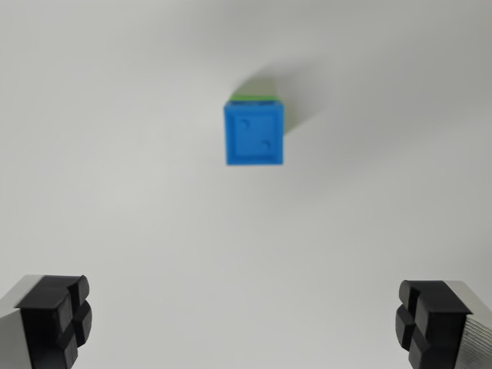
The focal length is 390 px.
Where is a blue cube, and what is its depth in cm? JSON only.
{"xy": [254, 122], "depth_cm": 35.2}
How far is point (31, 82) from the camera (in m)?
0.44
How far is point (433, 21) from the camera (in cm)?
42.1
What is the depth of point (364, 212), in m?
0.49
